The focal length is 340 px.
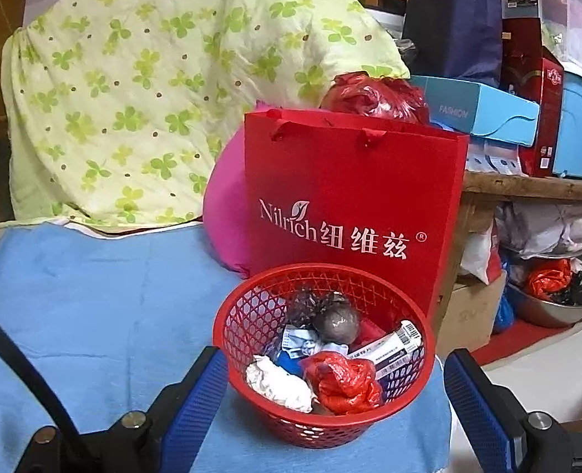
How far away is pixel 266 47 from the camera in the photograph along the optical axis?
854 millimetres

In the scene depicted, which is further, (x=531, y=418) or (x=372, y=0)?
(x=372, y=0)

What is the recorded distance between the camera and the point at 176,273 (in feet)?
2.359

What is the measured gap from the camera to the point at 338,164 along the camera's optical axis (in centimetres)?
42.9

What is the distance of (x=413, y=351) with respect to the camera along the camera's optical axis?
0.357m

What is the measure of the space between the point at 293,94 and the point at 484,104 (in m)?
0.478

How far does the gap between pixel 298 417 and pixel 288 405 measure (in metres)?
0.047

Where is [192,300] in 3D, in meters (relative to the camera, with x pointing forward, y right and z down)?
(0.629, -0.191, 0.118)

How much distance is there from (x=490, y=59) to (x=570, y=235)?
754 millimetres

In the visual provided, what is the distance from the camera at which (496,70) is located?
2.202ft

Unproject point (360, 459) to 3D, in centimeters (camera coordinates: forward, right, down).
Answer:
(34.8, 7.9, 27.3)

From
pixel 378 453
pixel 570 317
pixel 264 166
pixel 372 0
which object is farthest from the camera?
pixel 372 0

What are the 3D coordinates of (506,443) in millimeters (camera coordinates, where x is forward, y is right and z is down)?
(60, 52, 51)

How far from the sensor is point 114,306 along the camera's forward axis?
604 mm

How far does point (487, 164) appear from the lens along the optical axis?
66.2 centimetres

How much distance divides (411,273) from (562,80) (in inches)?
28.16

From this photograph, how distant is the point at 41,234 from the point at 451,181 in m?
0.999

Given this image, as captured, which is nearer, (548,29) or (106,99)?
(548,29)

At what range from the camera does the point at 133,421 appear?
3.10 inches

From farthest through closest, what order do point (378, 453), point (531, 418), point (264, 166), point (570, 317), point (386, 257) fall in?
1. point (570, 317)
2. point (264, 166)
3. point (386, 257)
4. point (378, 453)
5. point (531, 418)

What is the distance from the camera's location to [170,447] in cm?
7.4

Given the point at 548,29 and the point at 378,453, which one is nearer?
the point at 378,453

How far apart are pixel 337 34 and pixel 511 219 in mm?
881
